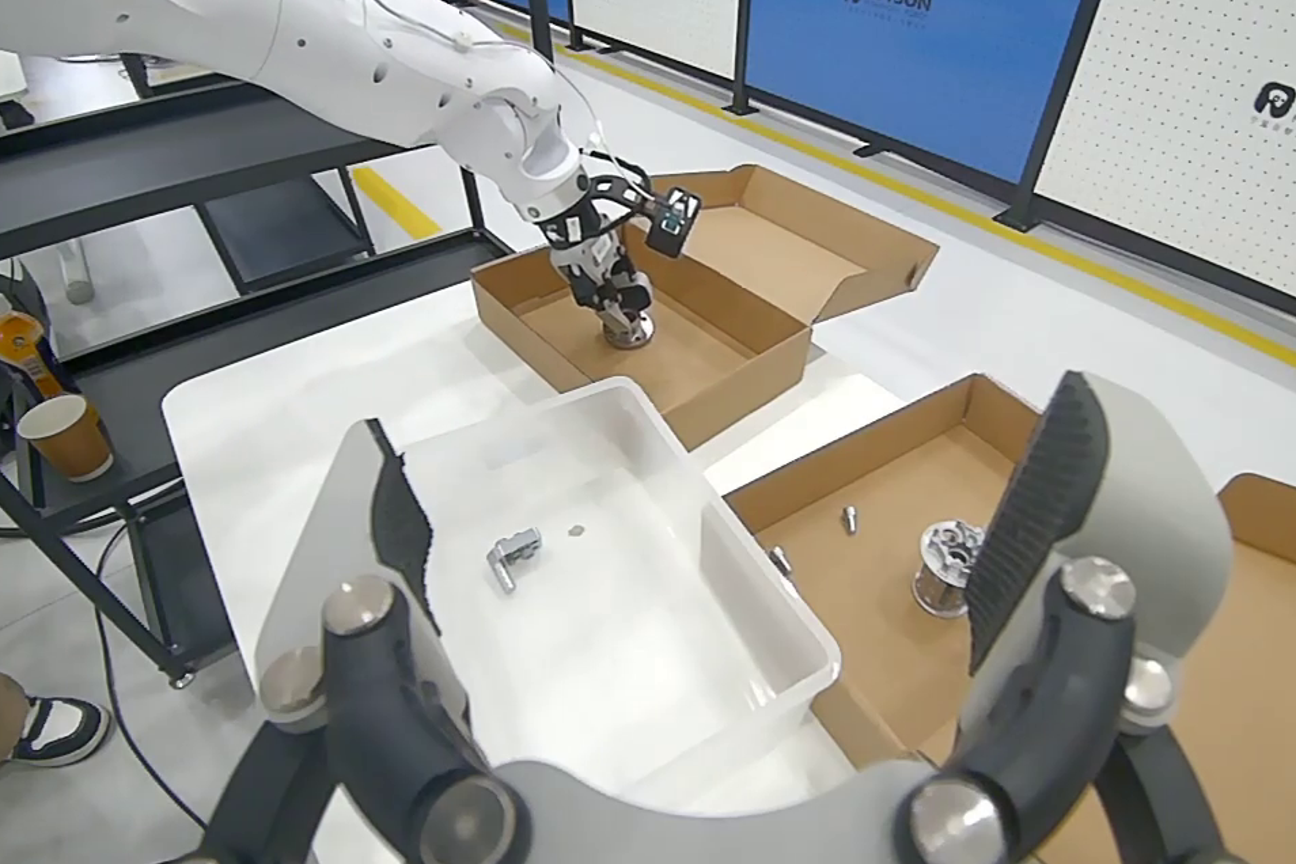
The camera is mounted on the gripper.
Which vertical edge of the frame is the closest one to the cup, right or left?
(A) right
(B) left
(B) left
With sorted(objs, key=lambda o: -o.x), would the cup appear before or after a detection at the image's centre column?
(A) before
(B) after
(B) after
